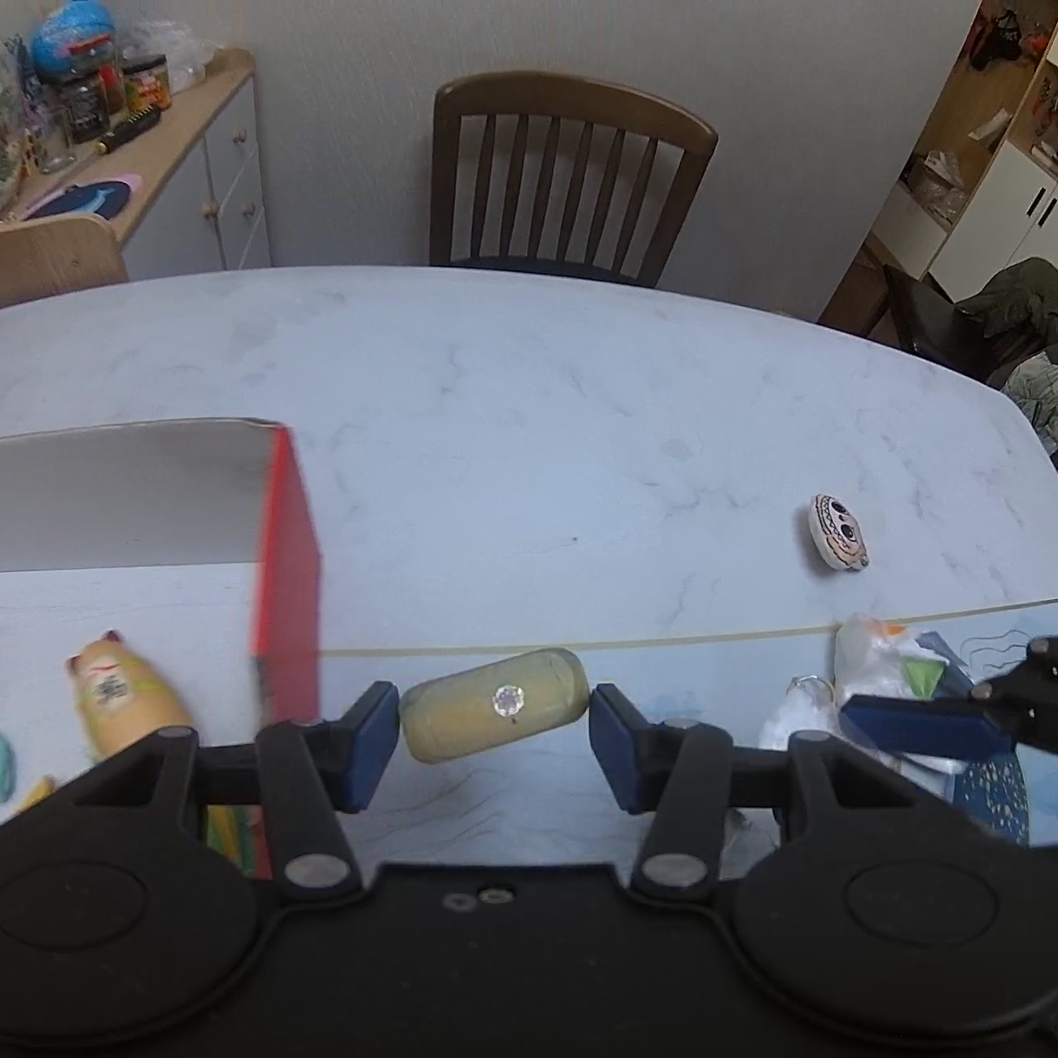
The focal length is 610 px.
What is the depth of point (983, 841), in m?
0.051
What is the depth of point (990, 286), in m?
1.186
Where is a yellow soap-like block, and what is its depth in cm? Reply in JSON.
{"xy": [500, 703], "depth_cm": 14.4}
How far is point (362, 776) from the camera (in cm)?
10.8
